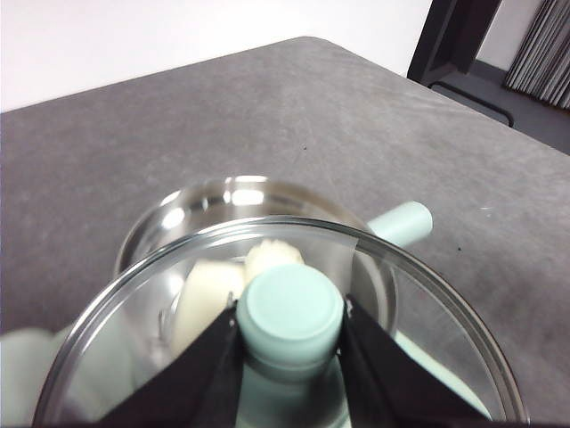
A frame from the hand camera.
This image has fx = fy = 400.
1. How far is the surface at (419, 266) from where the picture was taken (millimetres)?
173 mm
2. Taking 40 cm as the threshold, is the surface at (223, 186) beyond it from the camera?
No
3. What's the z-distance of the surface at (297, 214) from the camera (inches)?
11.3 in
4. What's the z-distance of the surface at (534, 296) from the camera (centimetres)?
44.0 cm
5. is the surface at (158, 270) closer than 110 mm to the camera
No
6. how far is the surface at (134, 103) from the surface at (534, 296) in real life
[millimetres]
569 mm
